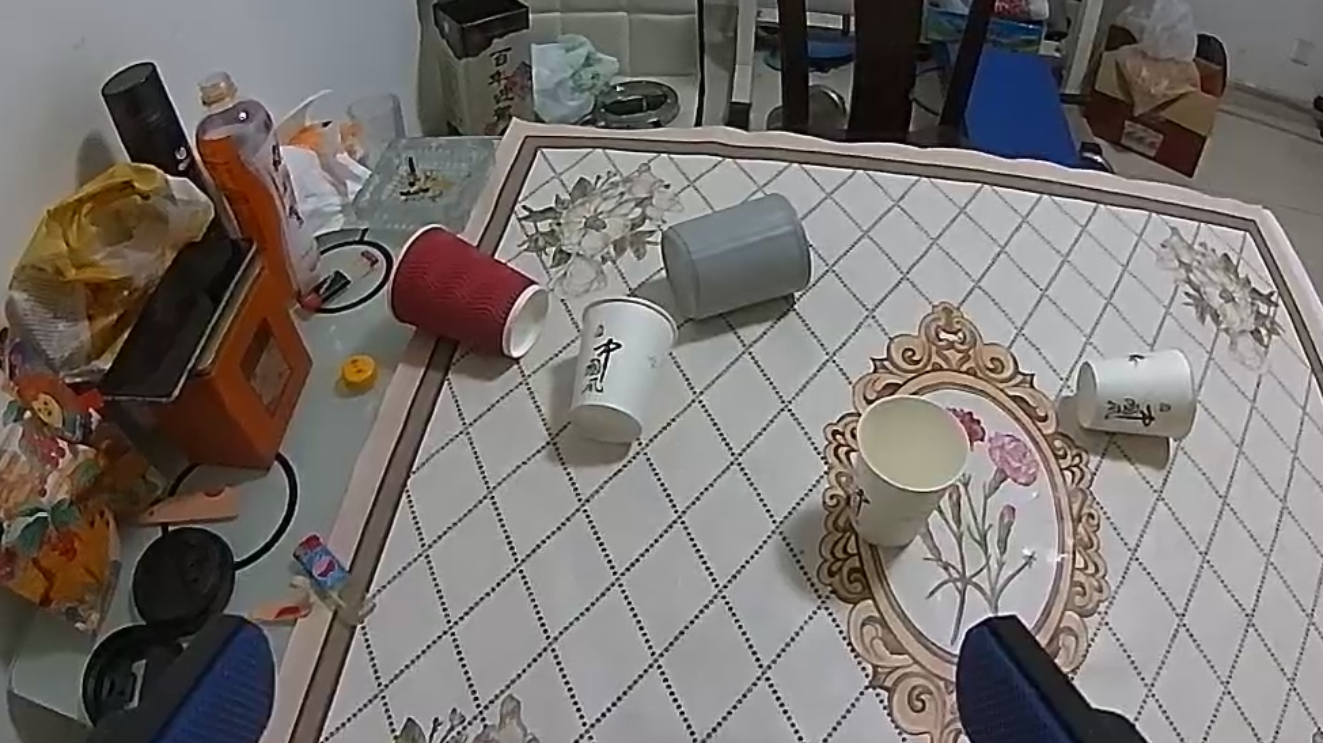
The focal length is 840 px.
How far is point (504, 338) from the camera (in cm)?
64.6
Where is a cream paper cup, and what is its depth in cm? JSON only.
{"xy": [903, 469], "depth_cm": 48.7}
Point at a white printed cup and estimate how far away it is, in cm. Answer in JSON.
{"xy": [1133, 391], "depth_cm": 54.9}
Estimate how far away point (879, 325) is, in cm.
67.9
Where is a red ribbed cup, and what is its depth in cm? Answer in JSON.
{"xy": [463, 288], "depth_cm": 64.2}
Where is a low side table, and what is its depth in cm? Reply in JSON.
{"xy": [341, 433], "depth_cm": 64.6}
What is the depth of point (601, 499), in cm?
58.8
